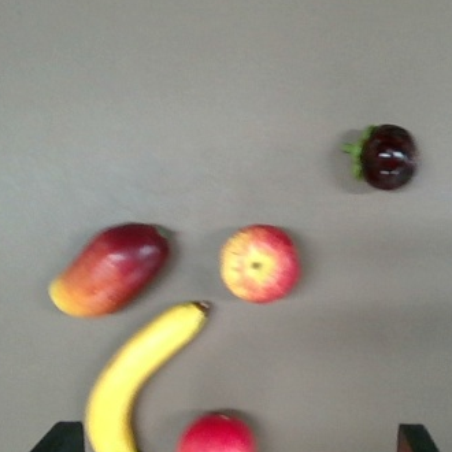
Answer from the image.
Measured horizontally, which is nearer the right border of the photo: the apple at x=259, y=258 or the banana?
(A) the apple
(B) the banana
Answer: A
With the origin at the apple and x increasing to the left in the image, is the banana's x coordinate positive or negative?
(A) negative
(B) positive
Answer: B
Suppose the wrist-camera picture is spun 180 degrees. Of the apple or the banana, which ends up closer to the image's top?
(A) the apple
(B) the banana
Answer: B
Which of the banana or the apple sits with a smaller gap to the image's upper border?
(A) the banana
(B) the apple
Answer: B
